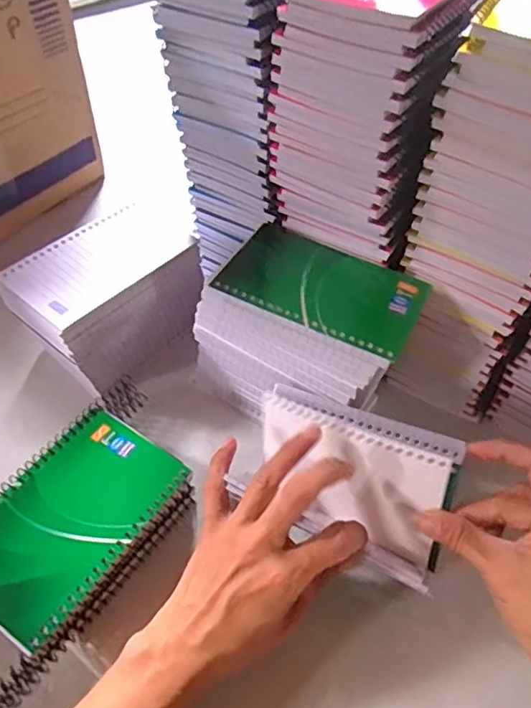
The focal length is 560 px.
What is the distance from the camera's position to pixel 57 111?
0.560m

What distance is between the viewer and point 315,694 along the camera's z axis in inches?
13.56

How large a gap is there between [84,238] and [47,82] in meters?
0.194

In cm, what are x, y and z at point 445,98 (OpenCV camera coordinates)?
(10.1, -14.3, 30.5)

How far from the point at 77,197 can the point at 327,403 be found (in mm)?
411

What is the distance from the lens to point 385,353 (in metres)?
0.339

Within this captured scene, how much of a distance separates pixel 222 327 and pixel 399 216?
0.481ft

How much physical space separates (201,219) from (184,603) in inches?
11.80

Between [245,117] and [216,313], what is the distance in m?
0.136

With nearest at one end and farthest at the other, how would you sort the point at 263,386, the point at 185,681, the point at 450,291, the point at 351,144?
1. the point at 185,681
2. the point at 351,144
3. the point at 450,291
4. the point at 263,386

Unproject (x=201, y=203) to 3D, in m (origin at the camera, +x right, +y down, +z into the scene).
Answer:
(-0.054, -0.128, 0.477)

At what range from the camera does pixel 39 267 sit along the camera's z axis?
439 millimetres

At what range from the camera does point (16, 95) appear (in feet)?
1.695

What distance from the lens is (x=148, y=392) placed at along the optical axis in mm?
473

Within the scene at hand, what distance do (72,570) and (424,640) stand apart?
22.2 cm

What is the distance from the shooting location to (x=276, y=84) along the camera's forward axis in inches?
13.75

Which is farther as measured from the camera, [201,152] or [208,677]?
[201,152]

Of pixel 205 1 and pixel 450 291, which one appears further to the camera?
pixel 450 291

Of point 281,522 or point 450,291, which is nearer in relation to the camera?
point 281,522

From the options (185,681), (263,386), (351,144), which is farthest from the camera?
(263,386)

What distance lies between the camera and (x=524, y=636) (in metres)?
0.295

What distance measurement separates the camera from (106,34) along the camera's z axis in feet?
3.051

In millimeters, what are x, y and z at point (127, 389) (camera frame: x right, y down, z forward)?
(-108, 27, 451)
